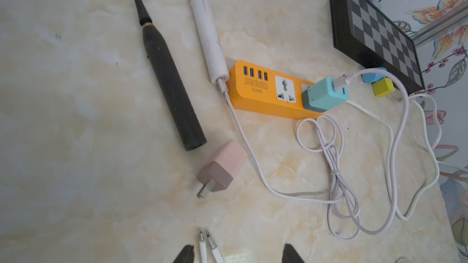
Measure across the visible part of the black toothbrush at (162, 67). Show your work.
True size ≈ 2.2 cm
Edges: (154, 71), (174, 62)
Apparent size = √((174 − 154)² + (71 − 62)²) = 22 px
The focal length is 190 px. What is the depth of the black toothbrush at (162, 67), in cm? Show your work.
Distance = focal length × true size ÷ apparent size = 190 × 2.2 ÷ 22 = 19.0 cm
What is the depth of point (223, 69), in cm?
23.1
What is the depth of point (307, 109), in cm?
27.1
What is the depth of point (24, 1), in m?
0.168
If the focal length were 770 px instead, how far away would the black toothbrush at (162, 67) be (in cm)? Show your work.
Distance = focal length × true size ÷ apparent size = 770 × 2.2 ÷ 22 = 77.0 cm
